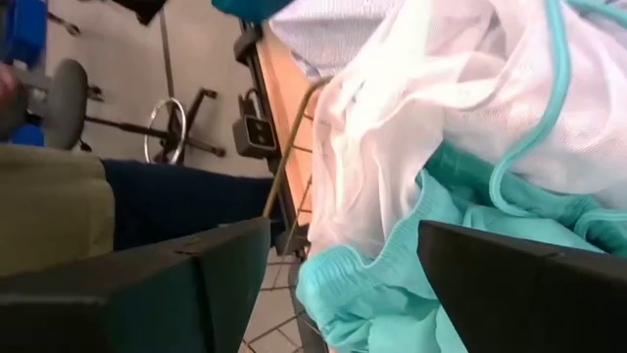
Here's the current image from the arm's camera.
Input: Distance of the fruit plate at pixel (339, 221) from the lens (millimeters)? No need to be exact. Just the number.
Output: Fruit plate not visible.
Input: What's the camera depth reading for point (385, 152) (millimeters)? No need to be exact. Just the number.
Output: 183
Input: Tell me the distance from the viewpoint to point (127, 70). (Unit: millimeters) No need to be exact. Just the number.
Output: 2726
